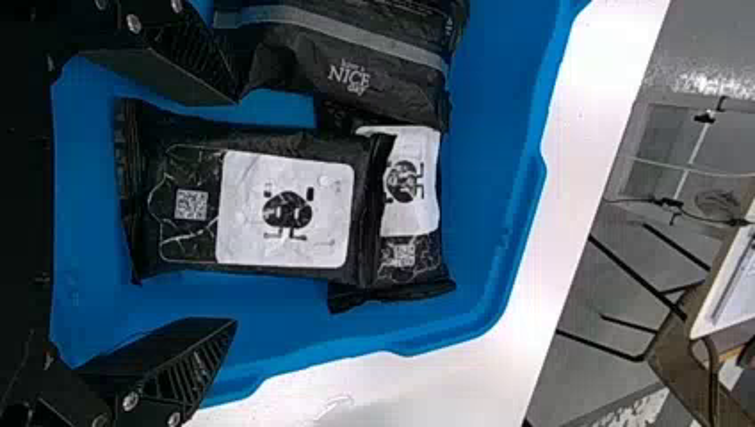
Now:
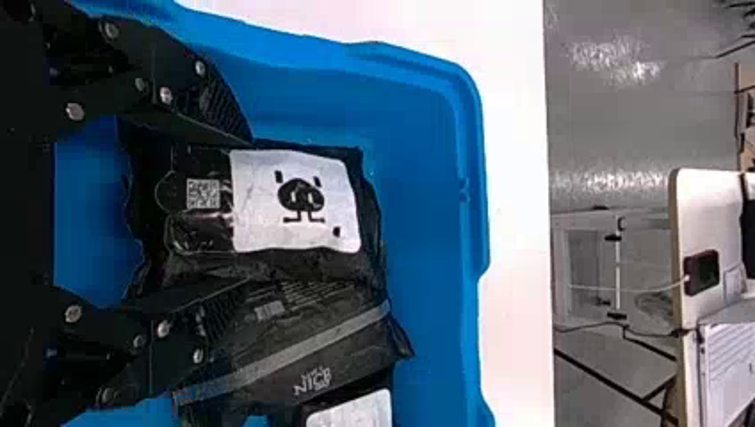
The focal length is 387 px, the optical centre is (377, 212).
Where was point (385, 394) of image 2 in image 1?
[436, 135]
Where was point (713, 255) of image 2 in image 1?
out of view
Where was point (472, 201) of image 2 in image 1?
out of view
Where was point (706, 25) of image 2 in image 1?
out of view
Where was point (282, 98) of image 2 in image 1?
out of view
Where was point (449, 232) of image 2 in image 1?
out of view
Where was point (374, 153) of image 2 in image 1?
out of view
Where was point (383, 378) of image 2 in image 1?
[437, 118]
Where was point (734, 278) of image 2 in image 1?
out of view
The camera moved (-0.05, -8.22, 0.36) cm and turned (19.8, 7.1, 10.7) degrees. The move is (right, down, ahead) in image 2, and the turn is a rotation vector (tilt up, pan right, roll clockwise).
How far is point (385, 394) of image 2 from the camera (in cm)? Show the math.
Same point in image 1: (436, 135)
Lens distortion: small
Without the rotation = (436, 135) rotated by (-19.8, -7.1, -10.7) degrees = (384, 265)
Parallax in y = 265 − 394 = -129 px
Pixels from centre = 265 − 212 = 53 px
Depth = (focal length × move down − pixels from centre × move ahead) / parallax = (387 × (-8.22) − 53 × 0.36) / (-129) = (-3181.14 − 19.08) / (-129) = -3200.22 / (-129) = 24.8 cm
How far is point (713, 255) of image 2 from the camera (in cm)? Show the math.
Same point in image 1: out of view, so can't triangulate
Depth by eye ≈ 82.0 cm
